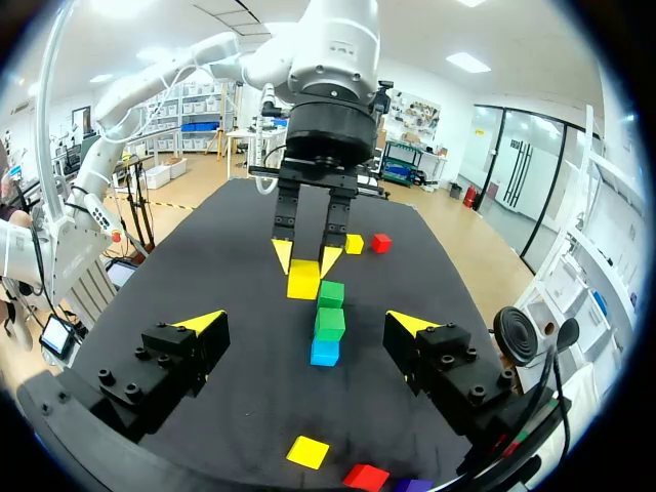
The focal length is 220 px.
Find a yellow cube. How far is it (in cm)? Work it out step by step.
Pixel: (303, 281)
Edges: (302, 298), (306, 260)
Size in pixels = √((306 − 302)² + (298 − 260)²) = 38 px
Real size ≈ 4.0 cm
Depth = focal length × real size ÷ size in pixels = 220 × 4.0 ÷ 38 = 23.2 cm
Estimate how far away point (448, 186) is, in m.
4.351
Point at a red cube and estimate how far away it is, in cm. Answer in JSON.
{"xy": [381, 243], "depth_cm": 45.6}
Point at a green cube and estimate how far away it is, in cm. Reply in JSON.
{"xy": [329, 325], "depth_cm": 22.7}
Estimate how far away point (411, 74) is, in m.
3.153
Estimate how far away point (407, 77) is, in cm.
320.9
